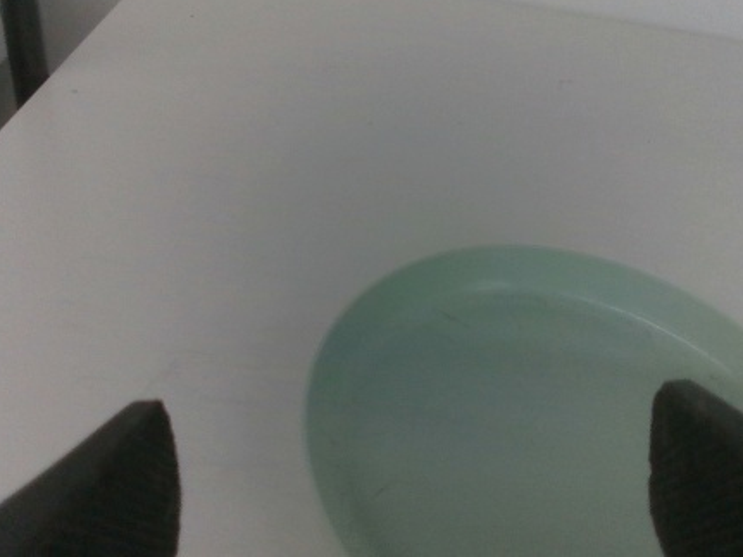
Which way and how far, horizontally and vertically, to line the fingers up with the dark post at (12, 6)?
Move 18.3 centimetres left and 4.0 centimetres up.
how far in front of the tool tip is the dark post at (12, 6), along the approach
Around 28.9 centimetres forward.
